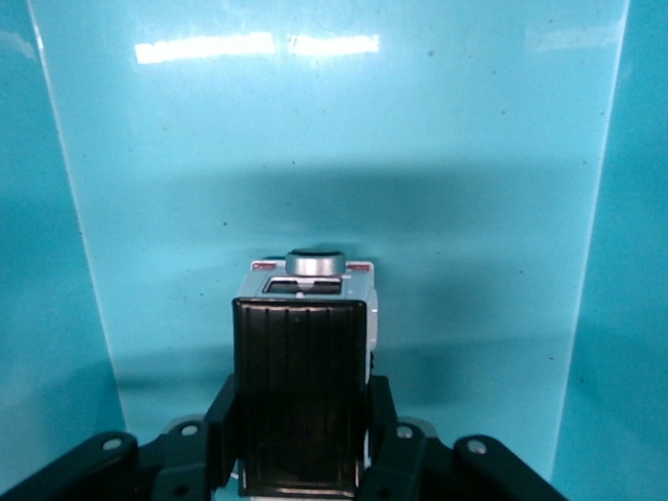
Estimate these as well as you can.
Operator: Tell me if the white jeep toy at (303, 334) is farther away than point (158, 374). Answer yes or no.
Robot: No.
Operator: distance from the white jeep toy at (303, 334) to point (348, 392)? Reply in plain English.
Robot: About 24 millimetres, straight-line.
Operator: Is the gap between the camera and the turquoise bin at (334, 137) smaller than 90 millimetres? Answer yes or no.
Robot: No.
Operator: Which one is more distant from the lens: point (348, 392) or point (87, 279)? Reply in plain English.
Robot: It's point (87, 279).
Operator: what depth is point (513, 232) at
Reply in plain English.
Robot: Looks like 176 millimetres.
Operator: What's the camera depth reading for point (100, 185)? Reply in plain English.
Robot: Approximately 165 millimetres.
